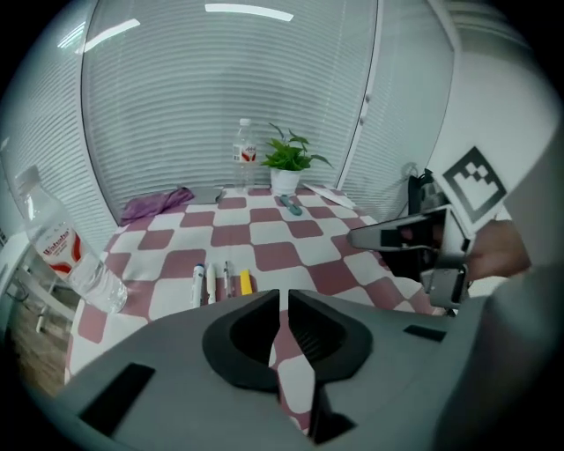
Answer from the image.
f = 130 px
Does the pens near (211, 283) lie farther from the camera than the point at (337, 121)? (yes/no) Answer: No.
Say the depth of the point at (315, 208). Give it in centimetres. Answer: 41.8
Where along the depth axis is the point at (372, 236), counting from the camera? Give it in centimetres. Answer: 13.6
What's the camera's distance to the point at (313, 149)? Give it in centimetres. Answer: 50.8
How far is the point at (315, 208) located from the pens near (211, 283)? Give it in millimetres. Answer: 350
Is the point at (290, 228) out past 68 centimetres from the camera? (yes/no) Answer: No.
